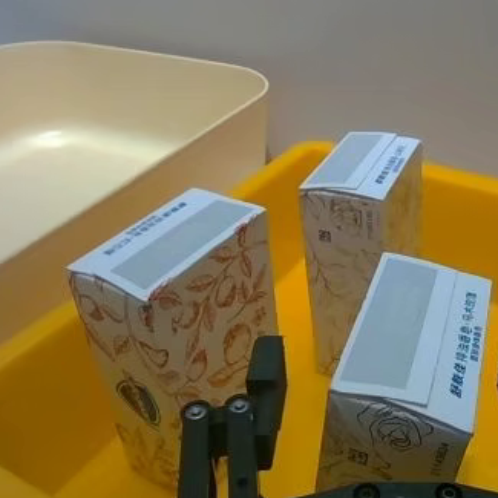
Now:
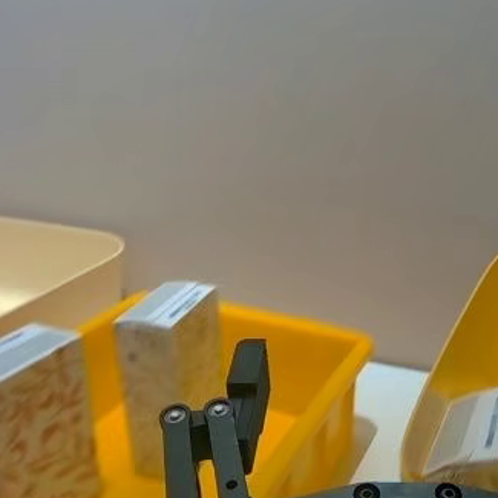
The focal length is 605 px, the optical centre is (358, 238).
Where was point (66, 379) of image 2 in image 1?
[249, 267]
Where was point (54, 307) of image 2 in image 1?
[198, 157]
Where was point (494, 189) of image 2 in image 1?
out of view
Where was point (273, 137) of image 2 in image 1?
out of view
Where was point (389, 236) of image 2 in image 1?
out of view
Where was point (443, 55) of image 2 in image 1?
out of view
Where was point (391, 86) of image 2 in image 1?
out of view
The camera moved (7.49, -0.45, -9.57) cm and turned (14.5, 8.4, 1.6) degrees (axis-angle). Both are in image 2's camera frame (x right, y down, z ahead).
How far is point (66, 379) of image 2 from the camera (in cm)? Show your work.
Match in image 1: (249, 267)
Lens distortion: small
Without the rotation = (249, 267) rotated by (-14.5, -8.4, -1.6) degrees = (149, 435)
Shift in x = 149 - 66 = 83 px
Pixels from centre = 149 - 358 = -209 px
Depth = (focal length * move right - pixels from centre * move ahead) / shift = (605 * 7.49 - (-209) * (-9.57)) / 83 = (4531.45 - 2000.13) / 83 = 2531.32 / 83 = 30.5 cm
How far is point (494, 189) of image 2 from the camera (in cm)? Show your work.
Match in image 1: out of view, so can't triangulate
Depth by eye: about 44.1 cm
